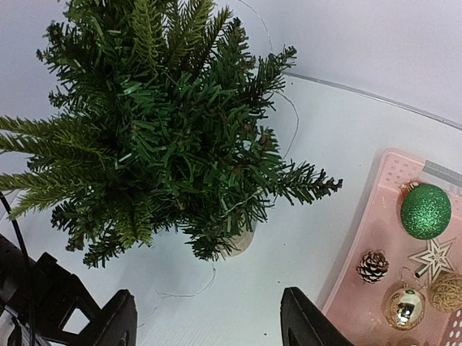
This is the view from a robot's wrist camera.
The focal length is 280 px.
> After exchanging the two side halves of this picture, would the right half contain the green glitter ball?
no
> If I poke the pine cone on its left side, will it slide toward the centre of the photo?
no
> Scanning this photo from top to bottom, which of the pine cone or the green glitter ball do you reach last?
the pine cone
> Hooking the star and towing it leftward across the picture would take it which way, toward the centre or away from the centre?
toward the centre
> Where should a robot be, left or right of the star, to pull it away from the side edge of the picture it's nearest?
left
